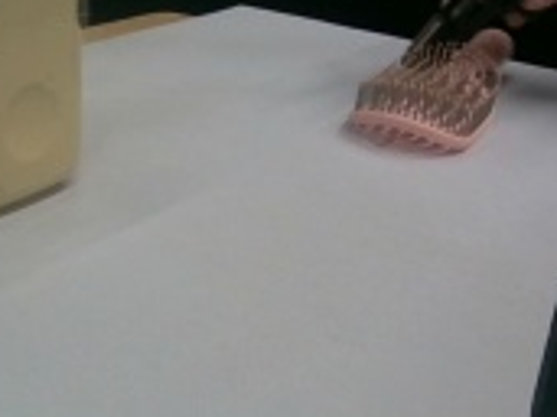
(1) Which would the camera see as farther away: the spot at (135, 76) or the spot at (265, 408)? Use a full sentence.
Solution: Measured from the camera, the farther of the spot at (135, 76) and the spot at (265, 408) is the spot at (135, 76).
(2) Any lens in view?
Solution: Nope
